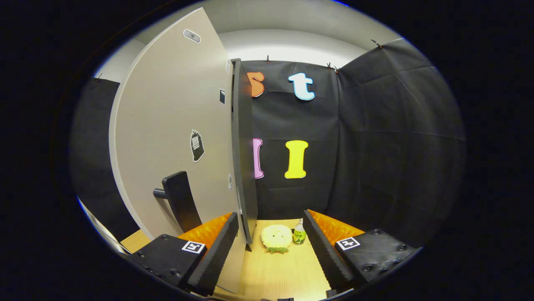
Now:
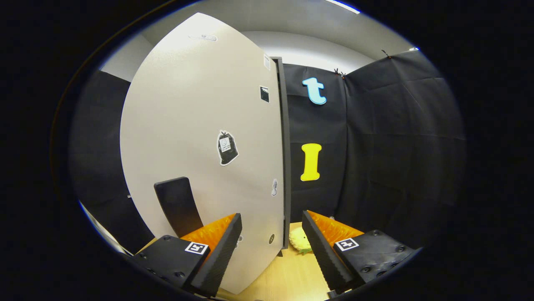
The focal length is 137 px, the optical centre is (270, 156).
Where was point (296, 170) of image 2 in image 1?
[280, 167]
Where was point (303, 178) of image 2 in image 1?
[287, 175]
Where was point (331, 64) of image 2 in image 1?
[326, 58]
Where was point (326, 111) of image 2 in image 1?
[316, 107]
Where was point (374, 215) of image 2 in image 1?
[362, 219]
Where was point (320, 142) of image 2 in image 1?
[306, 139]
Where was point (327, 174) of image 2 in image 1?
[314, 173]
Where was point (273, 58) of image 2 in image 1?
[232, 61]
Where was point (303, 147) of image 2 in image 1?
[288, 144]
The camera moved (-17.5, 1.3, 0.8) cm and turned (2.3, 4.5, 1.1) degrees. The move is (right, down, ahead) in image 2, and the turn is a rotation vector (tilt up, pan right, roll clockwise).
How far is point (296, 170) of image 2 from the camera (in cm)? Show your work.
In image 1: (280, 167)
Lens distortion: small
Without the rotation = (280, 167) rotated by (-2.3, -4.5, -1.1) degrees = (270, 172)
Shift in x = 270 - 296 = -26 px
Pixels from centre = 270 - 270 = 0 px
Depth = (focal length * move right - pixels from centre * move ahead) / shift = (137 * (-17.5) - 0 * 0.8) / (-26) = (-2397.5 - 0) / (-26) = -2397.5 / (-26) = 92.2 cm
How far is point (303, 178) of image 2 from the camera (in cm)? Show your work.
In image 1: (287, 175)
Lens distortion: small
Without the rotation = (287, 175) rotated by (-2.3, -4.5, -1.1) degrees = (277, 180)
Shift in x = 277 - 303 = -26 px
Pixels from centre = 277 - 270 = 7 px
Depth = (focal length * move right - pixels from centre * move ahead) / shift = (137 * (-17.5) - 7 * 0.8) / (-26) = (-2397.5 - 5.6) / (-26) = -2403.1 / (-26) = 92.4 cm
